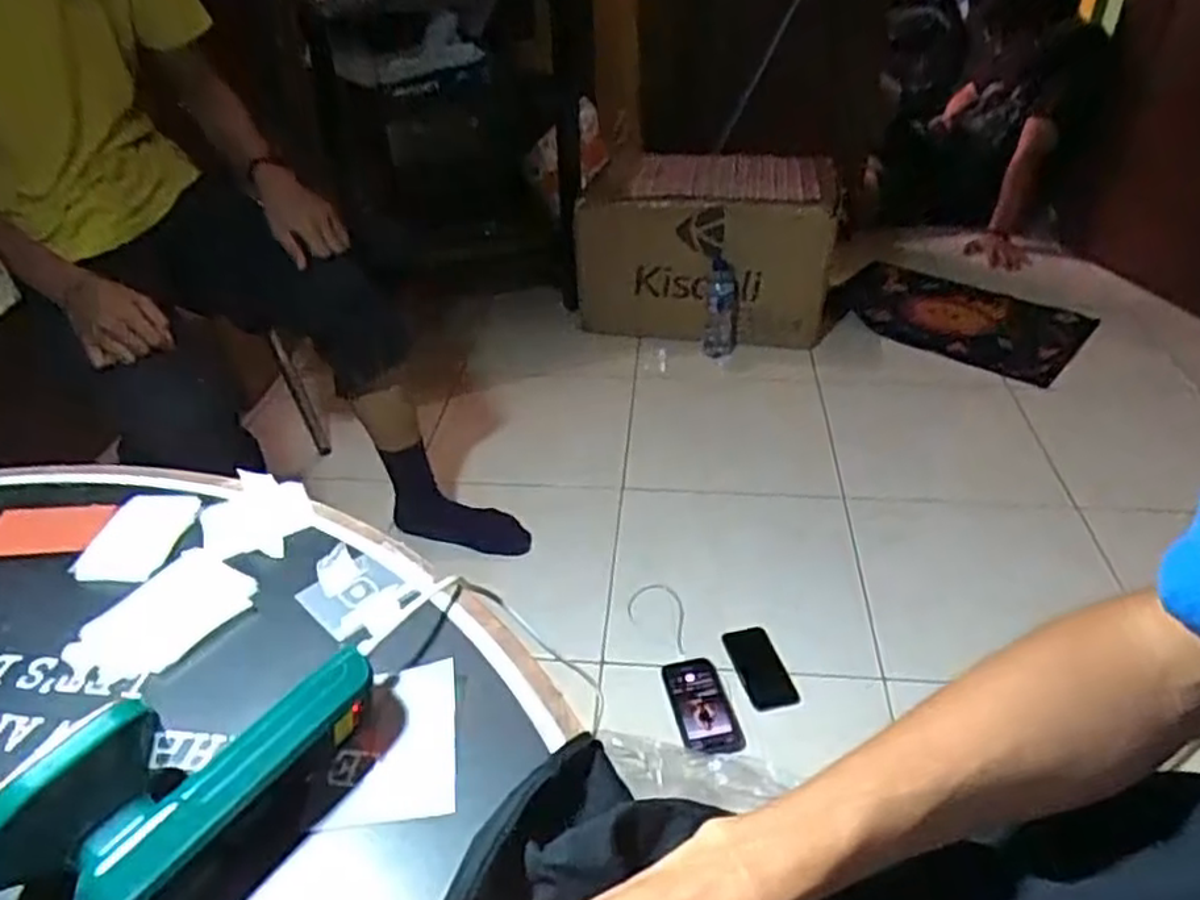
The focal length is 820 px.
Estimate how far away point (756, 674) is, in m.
1.171
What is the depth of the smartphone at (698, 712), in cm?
111.7
